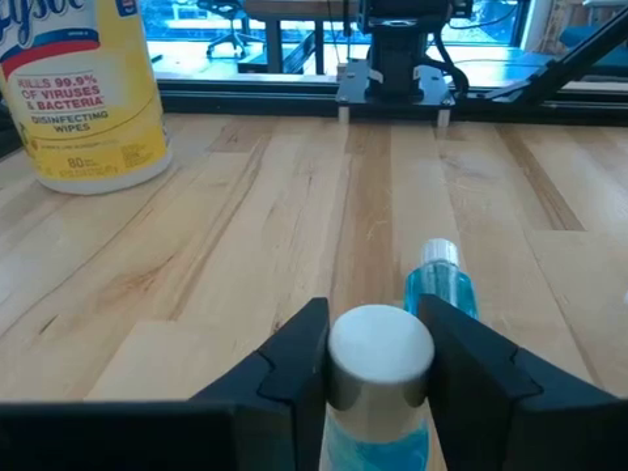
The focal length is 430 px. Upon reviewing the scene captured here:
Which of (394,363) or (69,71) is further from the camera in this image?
(69,71)

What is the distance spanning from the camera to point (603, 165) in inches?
14.09

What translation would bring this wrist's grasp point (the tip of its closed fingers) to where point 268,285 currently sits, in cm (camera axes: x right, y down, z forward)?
(-4.2, 0.9, 13.3)

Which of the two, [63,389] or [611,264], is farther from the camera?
[611,264]

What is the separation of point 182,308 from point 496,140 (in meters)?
0.339

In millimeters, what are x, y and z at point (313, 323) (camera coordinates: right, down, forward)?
(0, 18, 87)

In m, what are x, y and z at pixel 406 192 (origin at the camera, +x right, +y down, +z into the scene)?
(0.072, -0.033, 0.328)

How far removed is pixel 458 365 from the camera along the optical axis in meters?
0.075

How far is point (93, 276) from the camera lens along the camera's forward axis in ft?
0.833

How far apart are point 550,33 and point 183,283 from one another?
4174 mm

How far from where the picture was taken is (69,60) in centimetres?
28.1

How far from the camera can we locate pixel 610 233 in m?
0.272

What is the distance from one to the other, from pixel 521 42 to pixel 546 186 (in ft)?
13.241

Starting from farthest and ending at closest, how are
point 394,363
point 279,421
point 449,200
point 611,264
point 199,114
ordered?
1. point 199,114
2. point 449,200
3. point 611,264
4. point 394,363
5. point 279,421

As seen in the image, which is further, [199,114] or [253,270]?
[199,114]

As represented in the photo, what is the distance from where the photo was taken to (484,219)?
0.962 ft

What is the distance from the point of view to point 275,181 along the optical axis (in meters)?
0.351

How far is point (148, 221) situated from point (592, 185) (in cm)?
34.3

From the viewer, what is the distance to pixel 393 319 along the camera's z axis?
8.9cm

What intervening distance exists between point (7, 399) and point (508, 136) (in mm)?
437

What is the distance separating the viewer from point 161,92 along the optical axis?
508 millimetres

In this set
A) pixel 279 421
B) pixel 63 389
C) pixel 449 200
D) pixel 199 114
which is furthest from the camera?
pixel 199 114

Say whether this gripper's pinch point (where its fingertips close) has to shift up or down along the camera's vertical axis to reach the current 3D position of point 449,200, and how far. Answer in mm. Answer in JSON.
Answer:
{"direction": "up", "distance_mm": 46}

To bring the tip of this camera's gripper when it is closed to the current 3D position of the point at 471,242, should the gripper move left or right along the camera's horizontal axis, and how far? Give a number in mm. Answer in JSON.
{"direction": "right", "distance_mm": 86}

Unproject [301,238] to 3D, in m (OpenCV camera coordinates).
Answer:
(-0.008, 0.002, 0.280)

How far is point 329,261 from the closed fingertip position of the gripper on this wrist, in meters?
0.150

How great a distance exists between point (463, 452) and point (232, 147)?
375mm
